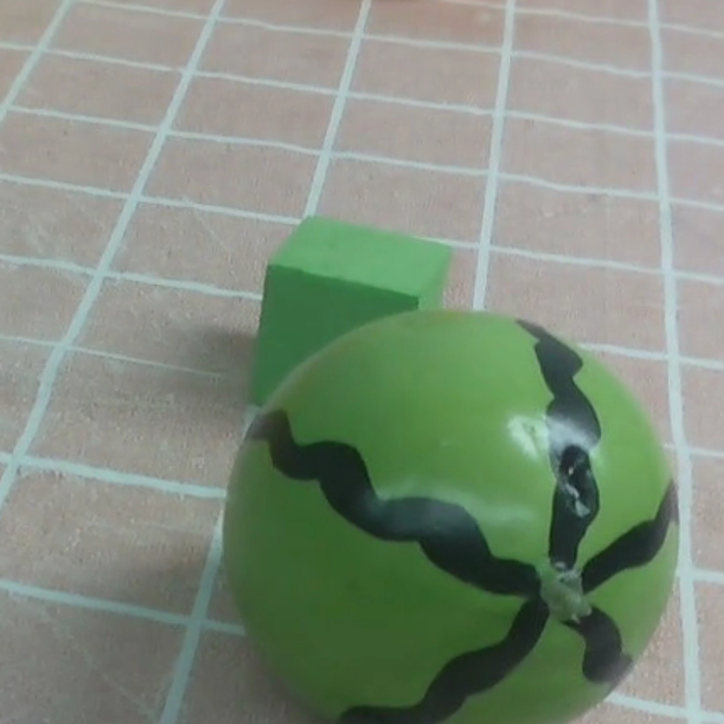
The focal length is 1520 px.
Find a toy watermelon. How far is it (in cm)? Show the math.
Position in the image: (452, 505)
Edges: (261, 413), (640, 652)
Apparent span = sqrt((640 - 261)**2 + (652 - 413)**2) = 448 px
Actual span ~ 7.2 cm
Distance from the camera = focal length * actual span / apparent span = 1520 * 7.2 / 448 = 24.4 cm
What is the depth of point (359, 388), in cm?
24.1
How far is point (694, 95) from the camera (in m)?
0.47
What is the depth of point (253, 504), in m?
0.26
